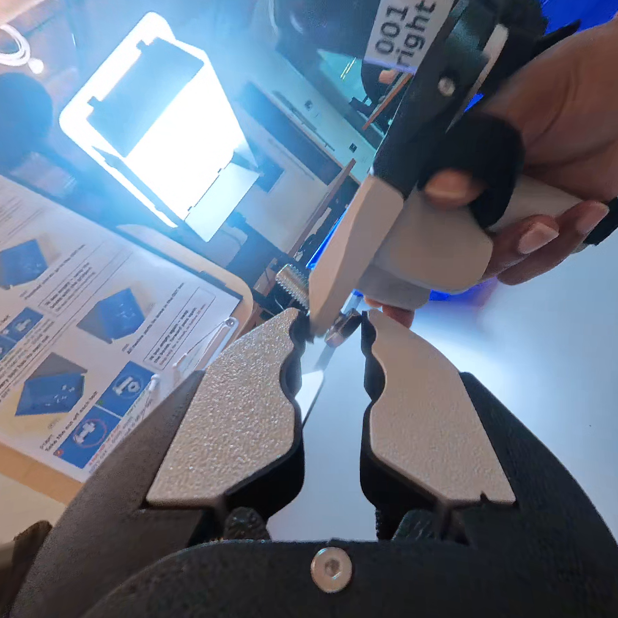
Find the distance between the point at 149,514 and the camera. (Unit: centimeters)
6.0 cm
Find the distance between the point at 256,377 and the camera. (Unit: centimeters)
9.2 cm
Find the distance between the point at 463,205 and the camera. (Unit: centimeters)
12.7 cm
